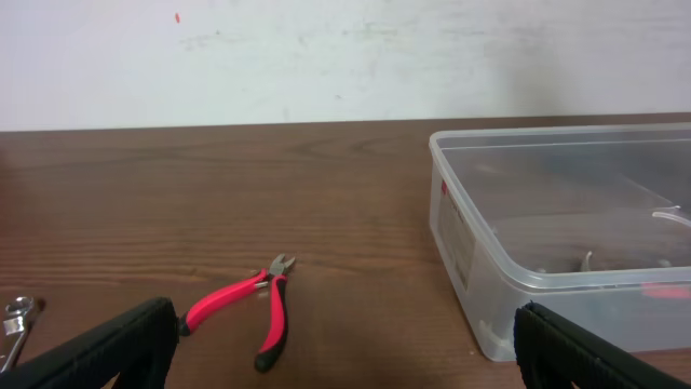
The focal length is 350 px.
Along the gripper's forward direction, how far do the fingertips have left to the pliers?
154 millimetres

To grab the pliers, do I steer left or right?
left

How far forward of the tool tip is the container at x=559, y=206, along the tool axis?
271 millimetres

Does aligning the hand with the container involve moving right?
yes

